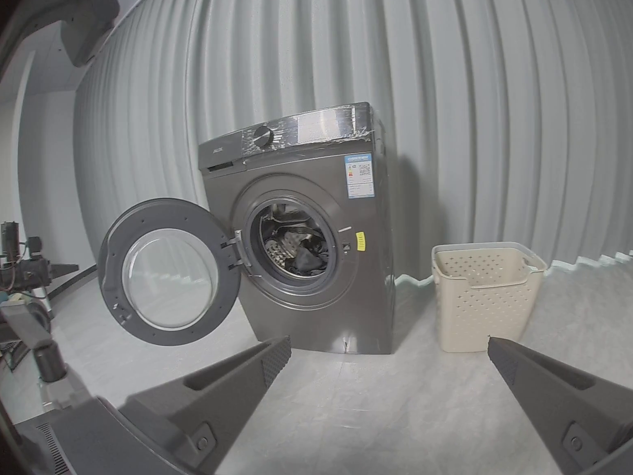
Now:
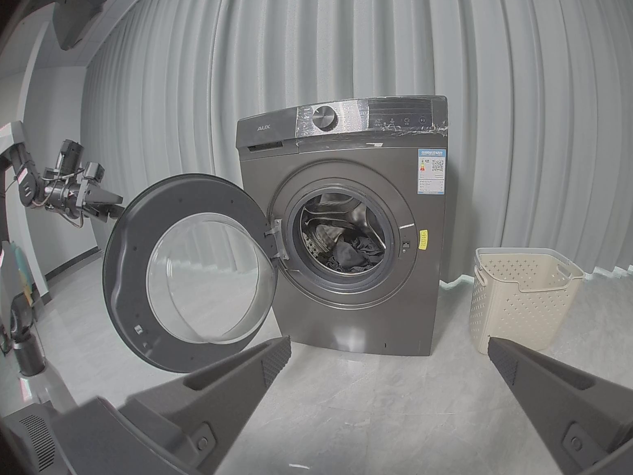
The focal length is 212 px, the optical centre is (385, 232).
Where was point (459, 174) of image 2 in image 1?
[420, 174]
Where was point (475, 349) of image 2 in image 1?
[438, 348]
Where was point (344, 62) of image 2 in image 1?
[303, 75]
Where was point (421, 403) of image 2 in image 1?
[378, 400]
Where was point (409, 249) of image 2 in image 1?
[350, 251]
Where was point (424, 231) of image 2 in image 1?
[360, 233]
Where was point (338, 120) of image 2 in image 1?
[274, 138]
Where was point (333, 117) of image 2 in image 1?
[269, 136]
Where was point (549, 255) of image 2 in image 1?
[514, 249]
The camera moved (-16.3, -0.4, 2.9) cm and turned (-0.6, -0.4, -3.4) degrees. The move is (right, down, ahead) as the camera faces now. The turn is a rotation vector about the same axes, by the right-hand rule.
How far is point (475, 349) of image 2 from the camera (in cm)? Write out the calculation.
In image 1: (438, 348)
Lens distortion: too large to triangulate
Depth by eye ≈ 72.8 cm
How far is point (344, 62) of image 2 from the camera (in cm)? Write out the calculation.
In image 1: (303, 75)
Lens distortion: too large to triangulate
Depth by eye ≈ 85.6 cm
